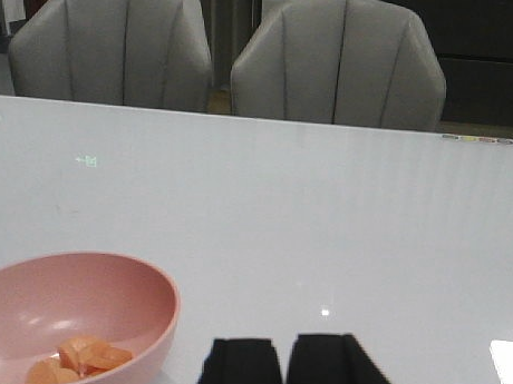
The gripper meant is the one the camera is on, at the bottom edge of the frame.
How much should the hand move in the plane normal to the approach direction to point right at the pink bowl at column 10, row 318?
168 mm left, 104 mm down
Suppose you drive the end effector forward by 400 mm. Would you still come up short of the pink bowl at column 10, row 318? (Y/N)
N
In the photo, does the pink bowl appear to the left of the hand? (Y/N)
Y
